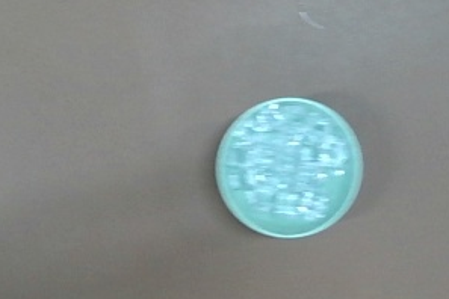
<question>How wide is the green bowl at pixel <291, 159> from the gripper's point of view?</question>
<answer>approx. 13.8 cm</answer>
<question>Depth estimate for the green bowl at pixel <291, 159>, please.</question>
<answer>approx. 57.0 cm</answer>
